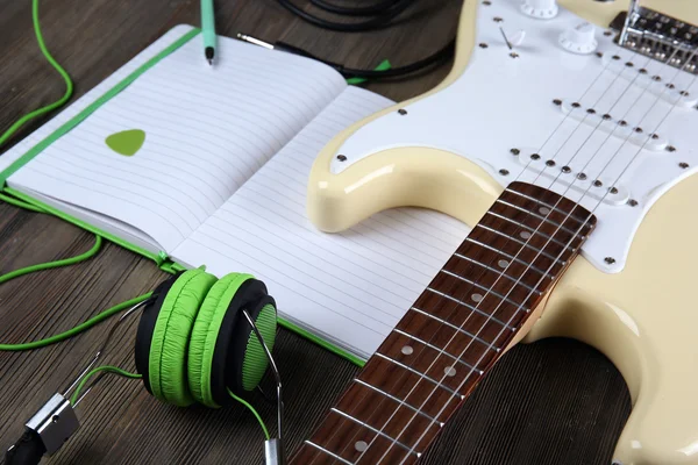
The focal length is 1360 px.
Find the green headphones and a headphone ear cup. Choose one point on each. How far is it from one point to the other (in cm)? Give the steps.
Green headphones: pixel (205, 338), depth: about 76.6 cm
Headphone ear cup: pixel (176, 337), depth: about 76.4 cm
Offset across the image: about 1.6 cm
Depth offset = 76.6 - 76.4 = 0.2 cm
Distance = sqrt(offset across the image^2 + depth offset^2) = sqrt(1.6^2 + 0.2^2) = 1.6 cm
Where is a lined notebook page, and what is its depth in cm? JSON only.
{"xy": [185, 137], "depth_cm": 96.6}
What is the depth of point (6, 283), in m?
0.883
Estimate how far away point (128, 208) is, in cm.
90.8
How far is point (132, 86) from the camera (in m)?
1.016
